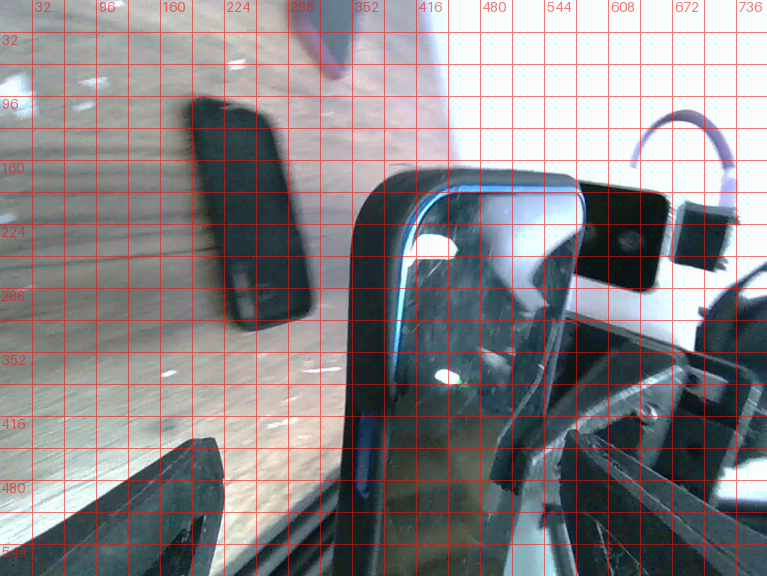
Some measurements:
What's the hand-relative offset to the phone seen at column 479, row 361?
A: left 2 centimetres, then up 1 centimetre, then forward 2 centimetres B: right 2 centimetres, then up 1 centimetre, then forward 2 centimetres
B: right 2 centimetres, then up 1 centimetre, then forward 2 centimetres

